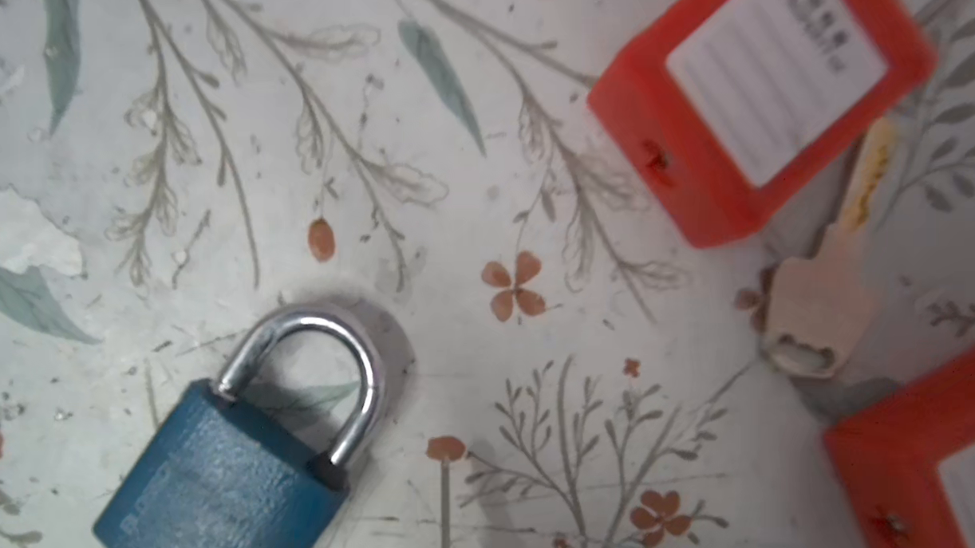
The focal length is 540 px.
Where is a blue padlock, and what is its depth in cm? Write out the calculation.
Pixel: (227, 498)
Edges: (179, 402), (335, 512)
Apparent size = √((335 - 179)² + (512 - 402)²) = 191 px
Real size ≈ 3.6 cm
Depth = focal length × real size / apparent size = 540 × 3.6 / 191 = 10.2 cm
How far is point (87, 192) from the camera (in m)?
0.111
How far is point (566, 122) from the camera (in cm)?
11.3
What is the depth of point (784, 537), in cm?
12.1
